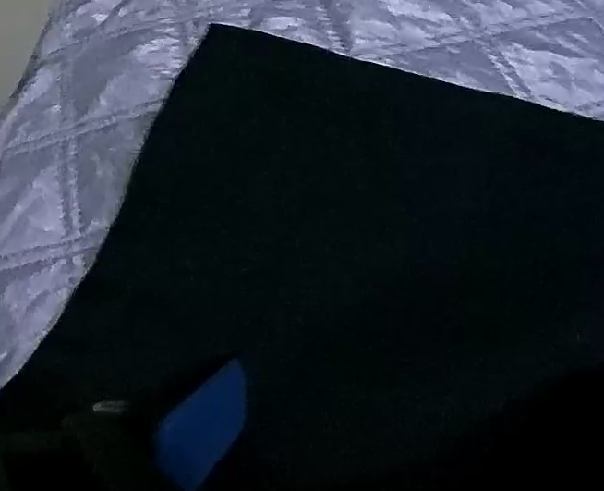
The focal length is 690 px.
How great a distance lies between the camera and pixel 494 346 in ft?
0.499

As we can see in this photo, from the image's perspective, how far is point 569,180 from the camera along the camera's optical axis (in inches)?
7.01

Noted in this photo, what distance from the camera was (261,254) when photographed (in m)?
0.174

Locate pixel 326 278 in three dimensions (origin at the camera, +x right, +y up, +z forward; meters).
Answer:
(0.006, -0.008, 0.168)

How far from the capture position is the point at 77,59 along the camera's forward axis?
25.3 cm

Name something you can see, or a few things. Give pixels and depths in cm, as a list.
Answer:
- black garment (524, 254): 16.6 cm

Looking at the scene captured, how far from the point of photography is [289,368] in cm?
15.5

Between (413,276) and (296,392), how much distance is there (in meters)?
0.040

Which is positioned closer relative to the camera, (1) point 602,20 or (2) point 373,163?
(2) point 373,163

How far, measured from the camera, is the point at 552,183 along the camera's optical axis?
17.8 cm

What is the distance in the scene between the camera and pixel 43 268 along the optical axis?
0.637 ft

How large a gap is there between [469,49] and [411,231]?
0.090 m

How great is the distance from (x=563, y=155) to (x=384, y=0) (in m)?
0.105

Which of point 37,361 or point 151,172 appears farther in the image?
point 151,172

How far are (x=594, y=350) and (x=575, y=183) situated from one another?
5.1 centimetres

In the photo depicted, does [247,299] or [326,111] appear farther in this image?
[326,111]

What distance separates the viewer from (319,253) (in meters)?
0.172

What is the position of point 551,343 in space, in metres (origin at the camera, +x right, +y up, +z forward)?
(0.056, -0.023, 0.150)
